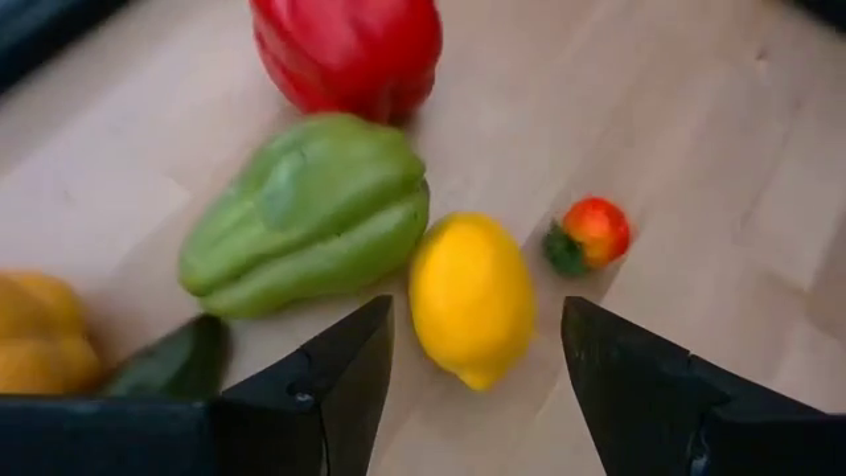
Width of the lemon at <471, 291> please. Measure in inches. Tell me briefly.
2.3 inches, roughly.
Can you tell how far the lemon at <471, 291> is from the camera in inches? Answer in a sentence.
It's about 6.1 inches away.
